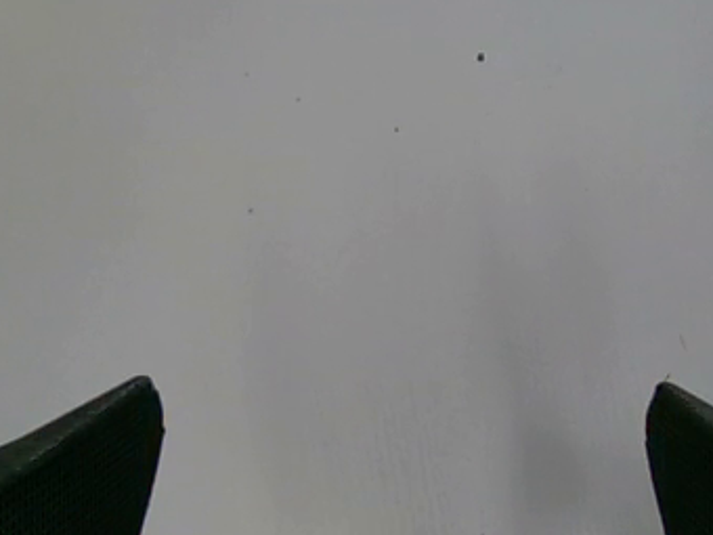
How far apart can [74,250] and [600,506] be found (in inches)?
11.61

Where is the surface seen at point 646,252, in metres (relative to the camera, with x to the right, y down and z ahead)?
(0.118, -0.006, 0.326)

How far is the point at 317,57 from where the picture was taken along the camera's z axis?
0.408 meters

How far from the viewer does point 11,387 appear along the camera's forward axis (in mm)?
442

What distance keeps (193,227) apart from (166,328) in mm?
52

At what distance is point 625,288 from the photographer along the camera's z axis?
1.071 ft

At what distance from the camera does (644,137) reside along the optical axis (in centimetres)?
33.6

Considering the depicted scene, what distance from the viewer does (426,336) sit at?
14.02 inches

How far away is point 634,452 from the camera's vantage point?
31.3 centimetres

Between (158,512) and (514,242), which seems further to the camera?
(158,512)

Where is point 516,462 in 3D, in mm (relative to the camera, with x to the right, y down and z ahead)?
(66, 80, 330)

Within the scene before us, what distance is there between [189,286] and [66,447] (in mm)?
296

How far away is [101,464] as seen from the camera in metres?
0.128

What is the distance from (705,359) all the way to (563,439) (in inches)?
2.52

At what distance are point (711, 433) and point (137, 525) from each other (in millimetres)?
96

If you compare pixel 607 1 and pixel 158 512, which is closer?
pixel 607 1

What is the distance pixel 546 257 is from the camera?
0.342 metres

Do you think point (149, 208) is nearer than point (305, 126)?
No

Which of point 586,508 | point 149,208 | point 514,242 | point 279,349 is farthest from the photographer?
point 149,208

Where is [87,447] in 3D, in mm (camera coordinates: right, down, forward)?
(-40, 27, 123)

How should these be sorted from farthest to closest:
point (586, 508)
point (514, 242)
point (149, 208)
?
point (149, 208)
point (514, 242)
point (586, 508)

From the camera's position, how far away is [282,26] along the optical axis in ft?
1.379

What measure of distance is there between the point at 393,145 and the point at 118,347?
17.1 cm
